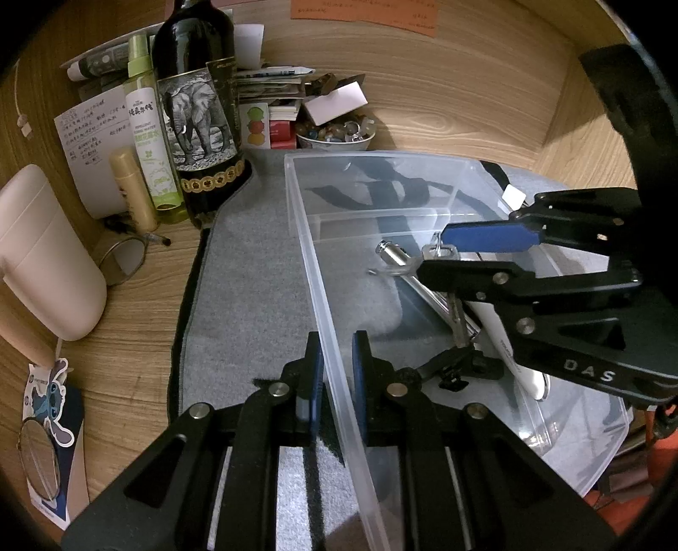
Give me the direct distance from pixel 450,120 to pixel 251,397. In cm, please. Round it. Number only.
48
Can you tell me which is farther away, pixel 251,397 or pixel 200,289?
pixel 200,289
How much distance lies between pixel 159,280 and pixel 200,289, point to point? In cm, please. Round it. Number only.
6
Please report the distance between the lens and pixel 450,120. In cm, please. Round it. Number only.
36
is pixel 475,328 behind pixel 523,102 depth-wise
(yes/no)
no
